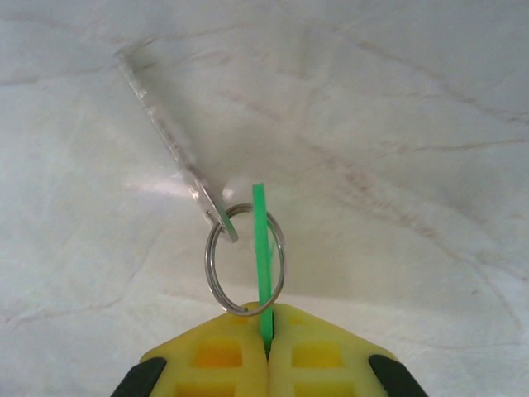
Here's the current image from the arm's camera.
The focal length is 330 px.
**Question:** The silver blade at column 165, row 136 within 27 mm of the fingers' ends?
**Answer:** No.

